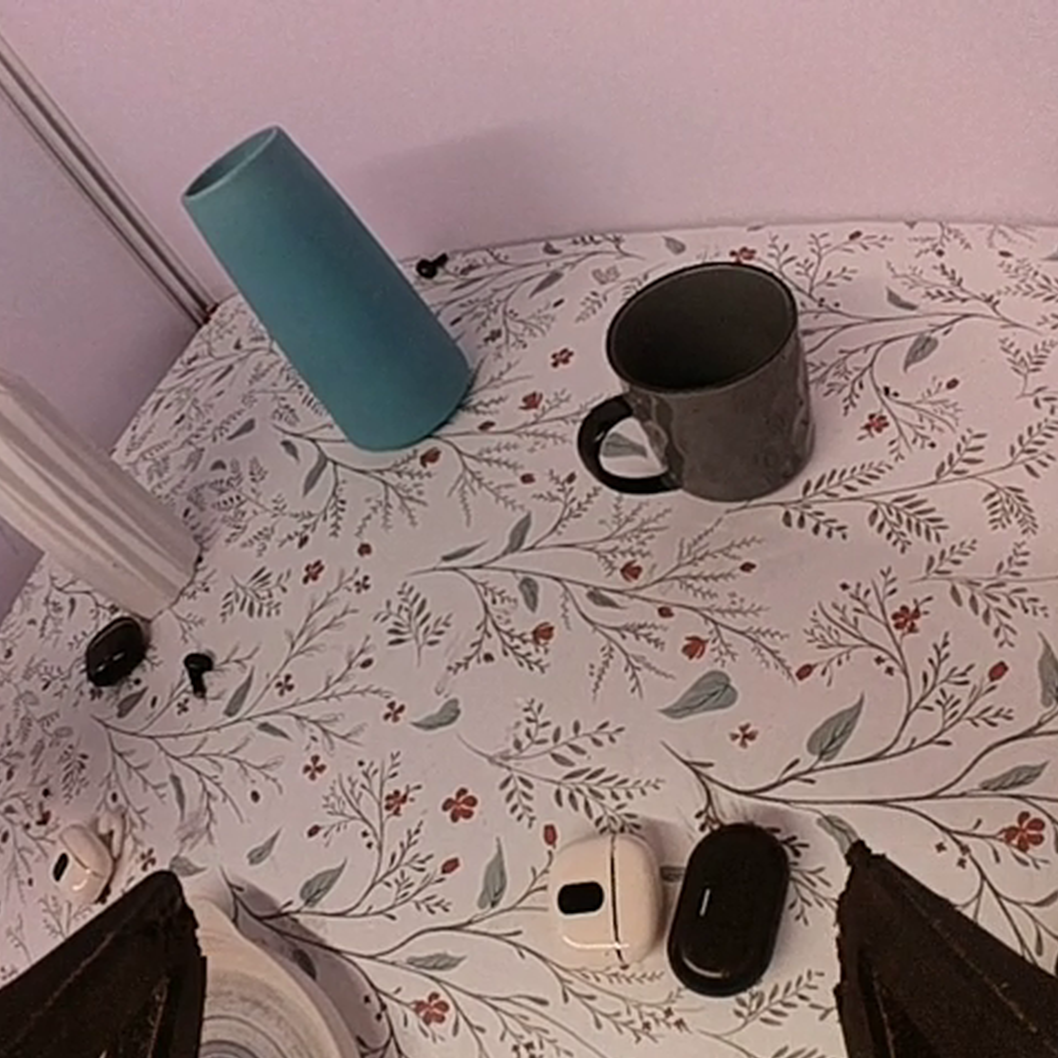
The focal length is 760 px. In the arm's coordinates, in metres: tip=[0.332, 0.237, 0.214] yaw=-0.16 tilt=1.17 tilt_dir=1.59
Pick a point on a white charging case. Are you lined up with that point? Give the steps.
White charging case: at (605, 887)
Going straight down, the gripper lands at: (734, 988)
Gap right in the picture ~ -0.044 m
Gap up in the picture ~ 0.045 m
Picture right, in the arm's axes = (cos(yaw), sin(yaw)) = (cos(-0.16), sin(-0.16)) = (0.987, -0.159)
Picture up, in the arm's axes = (-sin(yaw), cos(yaw)) = (0.159, 0.987)
Move = gap right * picture right + gap up * picture up = -0.044 * (0.987, -0.159) + 0.045 * (0.159, 0.987) = (-0.036, 0.051) m
Target = tip + move = (0.332, 0.237) + (-0.036, 0.051) = (0.296, 0.288) m
Distance to move = sqrt((-0.036)**2 + 0.051**2) = 0.062 m
Lined up (within 0.02 m)? 0.062 >= 0.02, so no
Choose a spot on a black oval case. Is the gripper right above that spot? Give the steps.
Black oval case: at (723, 932)
Going straight down, the gripper lands at: (734, 988)
Gap right in the picture ~ -0.001 m
Gap up in the picture ~ 0.021 m
Picture right, in the arm's axes = (cos(yaw), sin(yaw)) = (cos(-0.16), sin(-0.16)) = (0.987, -0.159)
Picture up, in the arm's axes = (-sin(yaw), cos(yaw)) = (0.159, 0.987)
Move = gap right * picture right + gap up * picture up = -0.001 * (0.987, -0.159) + 0.021 * (0.159, 0.987) = (0.002, 0.021) m
Target = tip + move = (0.332, 0.237) + (0.002, 0.021) = (0.334, 0.258) m
Distance to move = sqrt(0.002**2 + 0.021**2) = 0.021 m
Lined up (within 0.02 m)? 0.021 >= 0.02, so no
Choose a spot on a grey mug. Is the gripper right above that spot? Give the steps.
Grey mug: at (705, 343)
Going straight down, the gripper lands at: (734, 988)
Gap right in the picture ~ 0.045 m, after correcting for the viewing angle (in raw pixels, the point is left of the landing spot)
Gap up in the picture ~ 0.286 m
Picture right, in the arm's axes = (cos(yaw), sin(yaw)) = (cos(-0.16), sin(-0.16)) = (0.987, -0.159)
Picture up, in the arm's axes = (-sin(yaw), cos(yaw)) = (0.159, 0.987)
Move = gap right * picture right + gap up * picture up = 0.045 * (0.987, -0.159) + 0.286 * (0.159, 0.987) = (0.090, 0.275) m
Target = tip + move = (0.332, 0.237) + (0.090, 0.275) = (0.422, 0.512) m
Distance to move = sqrt(0.090**2 + 0.275**2) = 0.289 m
Lined up (within 0.02 m)? 0.289 >= 0.02, so no
